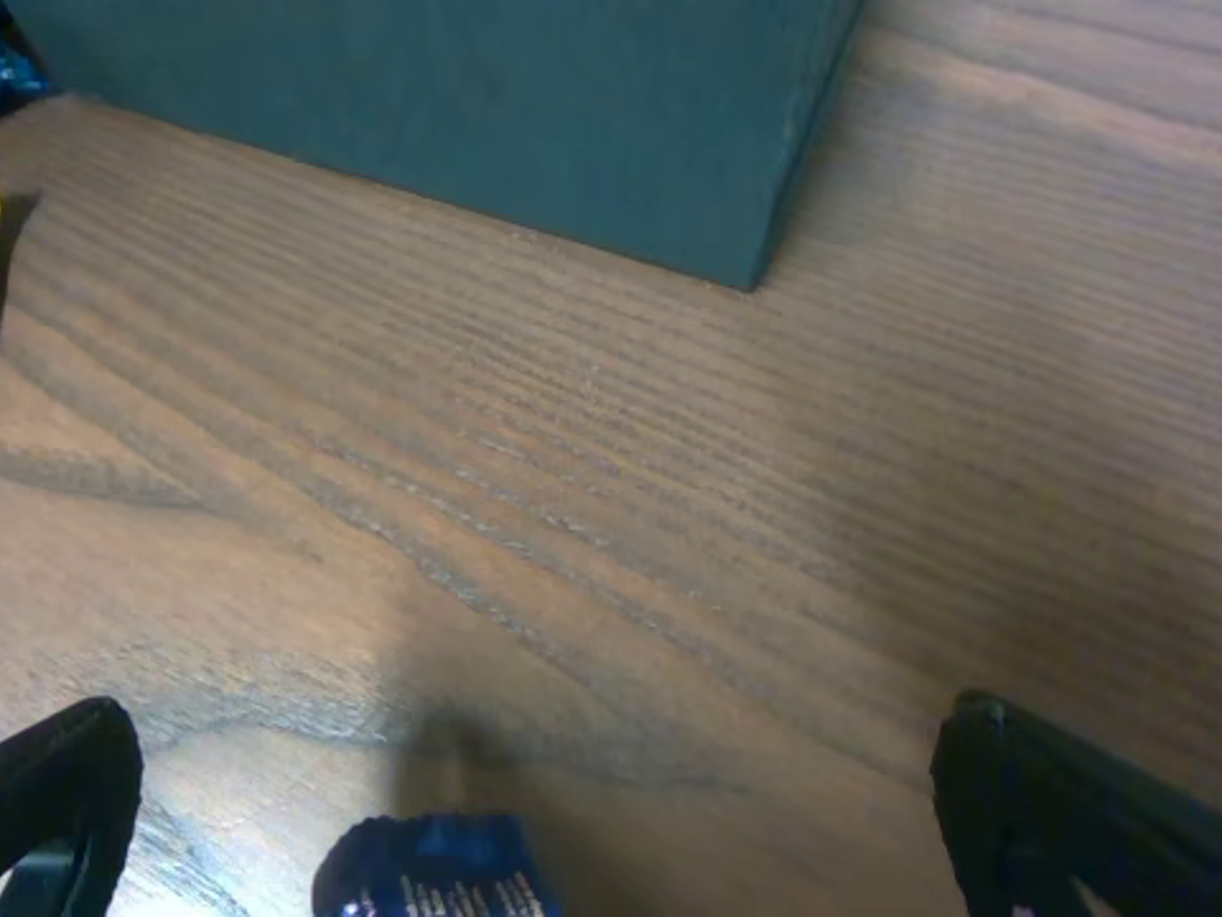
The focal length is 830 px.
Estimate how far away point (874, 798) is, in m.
0.137
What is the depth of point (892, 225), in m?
0.195
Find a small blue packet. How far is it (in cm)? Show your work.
Pixel: (439, 864)
Endpoints: (324, 866), (533, 866)
Apparent size = 533 - 324 = 209 px
Real size ≈ 3.1 cm
Distance from the camera = focal length * real size / apparent size = 830 * 3.1 / 209 = 12.3 cm
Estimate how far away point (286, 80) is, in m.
0.191
